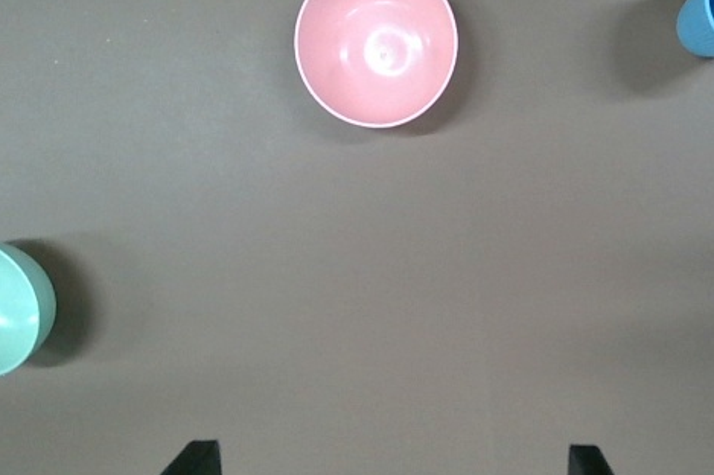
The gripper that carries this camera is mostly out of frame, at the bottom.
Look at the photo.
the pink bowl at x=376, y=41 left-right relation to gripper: Left.
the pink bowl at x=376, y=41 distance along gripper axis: 38.5 cm.
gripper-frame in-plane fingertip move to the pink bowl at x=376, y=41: 4.1 cm to the left, 19.6 cm up.
